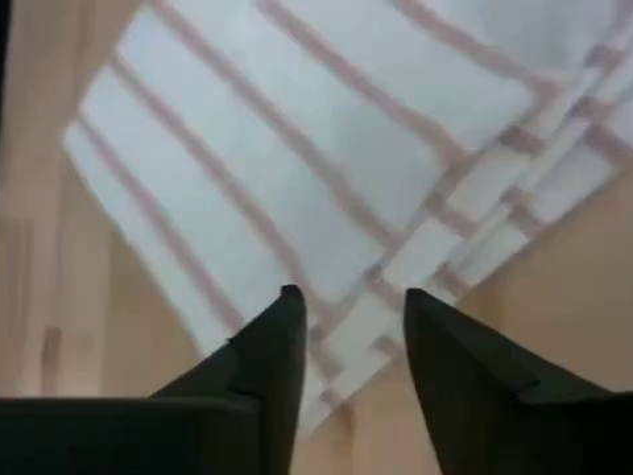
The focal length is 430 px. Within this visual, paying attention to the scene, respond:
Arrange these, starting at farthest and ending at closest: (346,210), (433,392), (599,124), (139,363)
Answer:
(139,363) > (346,210) > (599,124) > (433,392)

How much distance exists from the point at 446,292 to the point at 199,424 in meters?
0.13

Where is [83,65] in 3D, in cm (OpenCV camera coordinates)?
(-13.6, -10.1, 25.2)

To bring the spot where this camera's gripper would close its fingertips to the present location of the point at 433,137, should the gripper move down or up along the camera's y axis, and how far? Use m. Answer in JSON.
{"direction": "up", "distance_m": 0.056}

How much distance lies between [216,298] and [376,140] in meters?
0.10

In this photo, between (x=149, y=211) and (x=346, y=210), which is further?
(x=149, y=211)

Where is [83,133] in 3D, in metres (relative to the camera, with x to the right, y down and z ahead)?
(-0.133, -0.059, 0.246)

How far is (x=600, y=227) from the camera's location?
0.14m

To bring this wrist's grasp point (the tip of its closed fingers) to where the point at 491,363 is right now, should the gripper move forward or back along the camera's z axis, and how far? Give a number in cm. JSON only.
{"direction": "back", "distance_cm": 4.2}

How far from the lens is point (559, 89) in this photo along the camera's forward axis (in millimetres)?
146

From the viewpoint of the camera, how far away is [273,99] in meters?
0.19

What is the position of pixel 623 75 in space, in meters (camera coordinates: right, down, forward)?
(0.102, -0.054, 0.139)

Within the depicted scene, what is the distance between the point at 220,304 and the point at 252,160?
0.217 feet

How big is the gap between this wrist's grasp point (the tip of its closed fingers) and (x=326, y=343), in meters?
0.07

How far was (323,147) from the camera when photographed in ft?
0.59

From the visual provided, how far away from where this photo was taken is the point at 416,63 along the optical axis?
0.17 m

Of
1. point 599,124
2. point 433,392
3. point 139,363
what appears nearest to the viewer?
point 433,392

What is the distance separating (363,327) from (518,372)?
0.10m

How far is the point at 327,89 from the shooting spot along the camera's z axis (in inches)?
7.09

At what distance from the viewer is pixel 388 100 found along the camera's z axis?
0.17m

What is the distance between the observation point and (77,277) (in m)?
0.24

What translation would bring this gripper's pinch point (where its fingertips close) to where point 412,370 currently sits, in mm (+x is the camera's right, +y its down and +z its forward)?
(10, 13, -8)

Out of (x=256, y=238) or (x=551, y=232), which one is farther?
(x=256, y=238)

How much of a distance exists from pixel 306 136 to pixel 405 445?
0.13 meters

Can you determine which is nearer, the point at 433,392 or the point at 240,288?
the point at 433,392

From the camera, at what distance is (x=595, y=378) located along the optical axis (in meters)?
0.14

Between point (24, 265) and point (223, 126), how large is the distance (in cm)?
15.9
